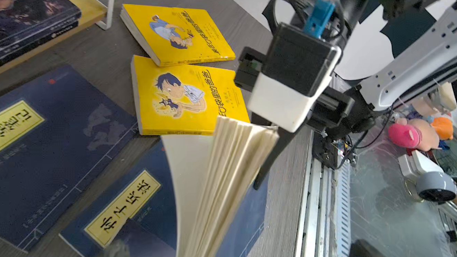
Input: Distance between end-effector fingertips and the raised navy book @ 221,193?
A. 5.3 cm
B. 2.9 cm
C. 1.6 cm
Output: B
